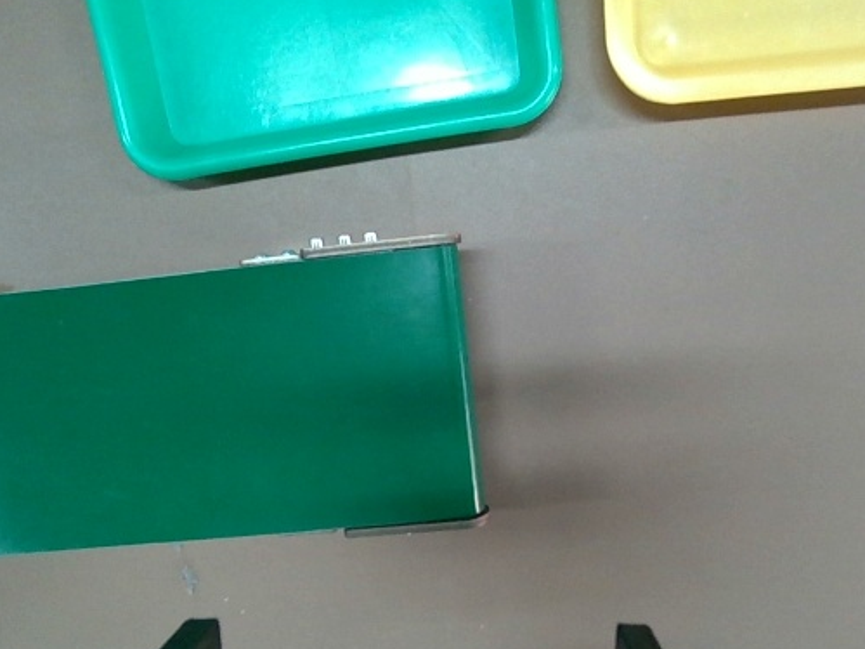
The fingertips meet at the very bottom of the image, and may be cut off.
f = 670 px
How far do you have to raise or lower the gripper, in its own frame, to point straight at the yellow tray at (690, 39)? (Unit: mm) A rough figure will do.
236 mm up

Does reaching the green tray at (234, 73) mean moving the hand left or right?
Left

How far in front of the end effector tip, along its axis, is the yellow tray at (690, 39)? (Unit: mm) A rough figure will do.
Approx. 241 mm

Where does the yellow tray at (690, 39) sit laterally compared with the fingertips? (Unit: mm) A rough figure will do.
139 mm right

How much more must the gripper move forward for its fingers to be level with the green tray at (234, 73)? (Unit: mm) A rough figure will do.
Approx. 256 mm

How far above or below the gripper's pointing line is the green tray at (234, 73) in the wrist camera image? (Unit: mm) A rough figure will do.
222 mm up

